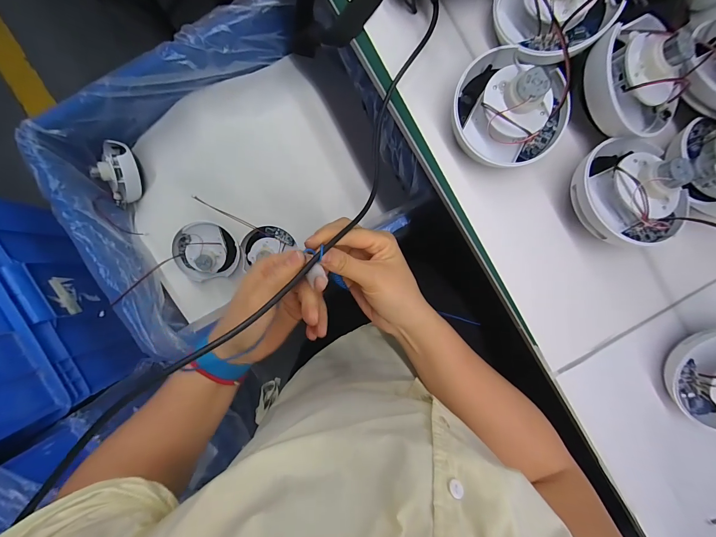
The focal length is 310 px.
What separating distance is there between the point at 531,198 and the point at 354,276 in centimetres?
23.4

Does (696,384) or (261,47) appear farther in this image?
(261,47)

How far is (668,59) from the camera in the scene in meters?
0.26

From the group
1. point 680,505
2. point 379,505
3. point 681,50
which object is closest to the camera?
point 379,505

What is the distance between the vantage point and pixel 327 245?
0.26 meters

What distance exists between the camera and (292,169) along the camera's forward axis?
0.59m

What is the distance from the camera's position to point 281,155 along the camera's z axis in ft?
1.89

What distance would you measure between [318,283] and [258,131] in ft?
1.39

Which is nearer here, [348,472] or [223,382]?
[348,472]

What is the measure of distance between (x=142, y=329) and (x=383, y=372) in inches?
15.45

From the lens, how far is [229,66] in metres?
0.52

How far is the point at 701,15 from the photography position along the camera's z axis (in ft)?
1.01

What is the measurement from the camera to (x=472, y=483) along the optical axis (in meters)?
0.21

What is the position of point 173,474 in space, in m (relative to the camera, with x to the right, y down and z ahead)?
(-0.168, 0.187, 0.284)

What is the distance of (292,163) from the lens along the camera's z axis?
0.58 m

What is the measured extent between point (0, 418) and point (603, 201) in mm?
764

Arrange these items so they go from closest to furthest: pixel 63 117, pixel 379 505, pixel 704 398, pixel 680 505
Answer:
pixel 379 505
pixel 704 398
pixel 680 505
pixel 63 117

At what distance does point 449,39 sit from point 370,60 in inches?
3.34

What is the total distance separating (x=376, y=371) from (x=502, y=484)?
17.9 centimetres

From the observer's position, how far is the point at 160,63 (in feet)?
1.55

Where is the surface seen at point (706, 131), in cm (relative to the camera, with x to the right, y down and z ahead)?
(34.9, -13.7, 31.1)

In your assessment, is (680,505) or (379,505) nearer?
(379,505)

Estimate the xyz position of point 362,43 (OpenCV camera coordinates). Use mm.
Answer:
(5, -233, 324)
